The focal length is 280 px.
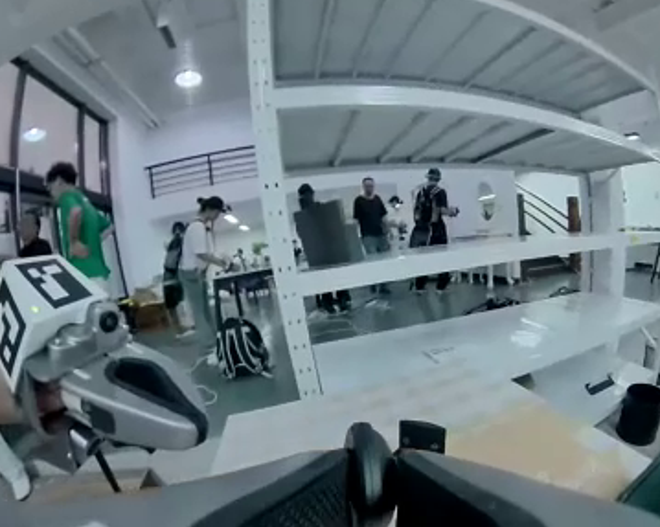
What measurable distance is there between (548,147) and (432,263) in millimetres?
910

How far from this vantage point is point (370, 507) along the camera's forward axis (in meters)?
0.078

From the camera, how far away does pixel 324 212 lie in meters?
0.707

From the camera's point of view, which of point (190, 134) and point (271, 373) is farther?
point (190, 134)

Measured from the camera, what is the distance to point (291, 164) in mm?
1136

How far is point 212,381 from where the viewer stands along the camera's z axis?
193.4 cm

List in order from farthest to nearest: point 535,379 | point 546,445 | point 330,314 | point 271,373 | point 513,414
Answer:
point 330,314 > point 271,373 > point 535,379 > point 513,414 > point 546,445

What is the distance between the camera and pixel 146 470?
108.3cm

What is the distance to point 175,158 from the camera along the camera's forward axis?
6102 millimetres

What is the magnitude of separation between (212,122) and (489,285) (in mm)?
6499

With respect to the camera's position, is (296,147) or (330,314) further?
(330,314)

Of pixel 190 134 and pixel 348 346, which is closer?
pixel 348 346

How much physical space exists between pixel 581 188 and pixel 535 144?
0.995 m

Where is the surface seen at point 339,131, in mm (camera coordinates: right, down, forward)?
(21, -420, 869)

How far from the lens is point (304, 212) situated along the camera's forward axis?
74.1cm

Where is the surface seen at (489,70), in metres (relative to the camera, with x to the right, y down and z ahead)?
(0.716, -0.969, 1.107)

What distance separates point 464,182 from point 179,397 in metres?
4.229

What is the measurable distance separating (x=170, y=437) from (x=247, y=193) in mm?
6625

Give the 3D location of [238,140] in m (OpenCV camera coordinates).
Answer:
(-2.083, -2.778, 6.181)

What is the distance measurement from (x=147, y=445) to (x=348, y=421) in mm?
395

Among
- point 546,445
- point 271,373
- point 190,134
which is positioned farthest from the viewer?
point 190,134

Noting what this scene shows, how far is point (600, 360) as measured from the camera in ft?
2.815

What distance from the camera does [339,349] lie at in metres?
1.105
